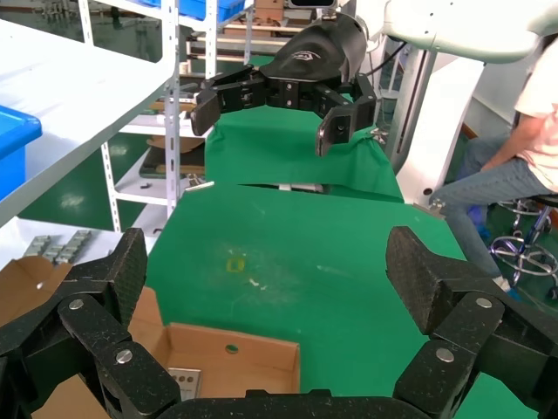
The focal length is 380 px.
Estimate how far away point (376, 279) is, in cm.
65.9
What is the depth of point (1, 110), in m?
0.345
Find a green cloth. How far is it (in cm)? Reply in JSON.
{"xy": [260, 148], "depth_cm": 136.3}
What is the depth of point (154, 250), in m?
0.699
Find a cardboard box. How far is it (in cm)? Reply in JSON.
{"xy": [187, 346], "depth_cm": 51.0}
